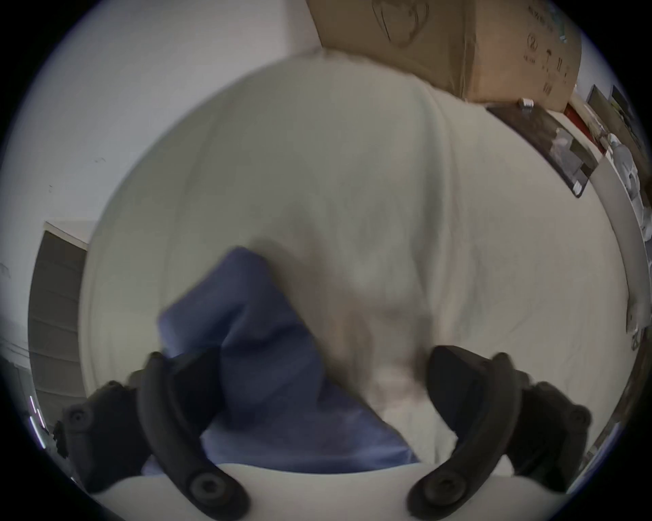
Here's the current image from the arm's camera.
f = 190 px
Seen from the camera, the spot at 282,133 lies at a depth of 0.16 m.
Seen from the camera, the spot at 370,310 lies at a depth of 0.09 m.
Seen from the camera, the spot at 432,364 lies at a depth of 0.08 m.
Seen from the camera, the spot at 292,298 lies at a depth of 0.10 m.
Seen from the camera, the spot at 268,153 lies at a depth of 0.15 m.
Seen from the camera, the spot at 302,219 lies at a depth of 0.12 m.
